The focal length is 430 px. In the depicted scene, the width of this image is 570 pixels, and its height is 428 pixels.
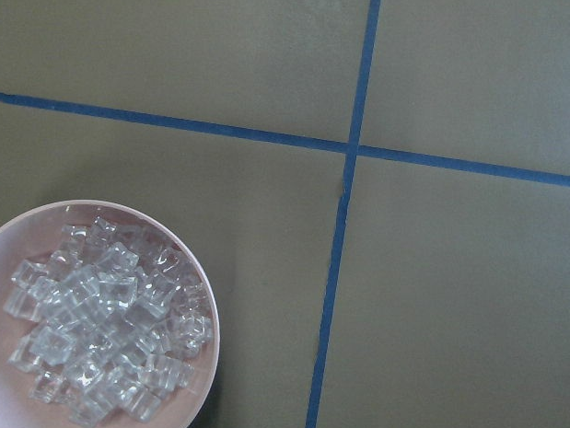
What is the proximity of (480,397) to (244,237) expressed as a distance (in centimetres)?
27.0

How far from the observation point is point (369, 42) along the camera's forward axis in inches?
15.99

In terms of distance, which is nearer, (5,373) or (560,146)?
(5,373)

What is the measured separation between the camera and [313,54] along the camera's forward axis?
40.7 cm

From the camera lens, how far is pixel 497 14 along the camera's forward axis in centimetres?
40.5

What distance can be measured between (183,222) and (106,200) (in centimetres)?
7.7

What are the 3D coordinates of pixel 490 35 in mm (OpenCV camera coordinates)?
(196, -171, 405)

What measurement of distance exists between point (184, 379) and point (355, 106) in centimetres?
28.9

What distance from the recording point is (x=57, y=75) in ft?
1.341

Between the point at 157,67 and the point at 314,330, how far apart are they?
293 millimetres

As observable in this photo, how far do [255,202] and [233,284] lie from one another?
0.268ft

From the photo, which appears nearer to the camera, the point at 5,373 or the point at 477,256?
the point at 5,373

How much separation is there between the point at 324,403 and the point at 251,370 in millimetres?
76

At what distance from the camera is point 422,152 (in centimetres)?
40.5

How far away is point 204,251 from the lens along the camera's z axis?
0.406 metres

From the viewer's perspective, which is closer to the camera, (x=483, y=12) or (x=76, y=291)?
(x=76, y=291)

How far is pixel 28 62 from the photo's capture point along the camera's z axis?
1.342 feet

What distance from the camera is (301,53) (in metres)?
0.407

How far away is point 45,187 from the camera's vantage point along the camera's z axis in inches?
16.09

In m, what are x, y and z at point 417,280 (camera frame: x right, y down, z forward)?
(0.126, 0.063, 0.405)

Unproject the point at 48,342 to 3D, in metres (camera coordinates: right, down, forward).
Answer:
(-0.193, 0.105, 0.347)
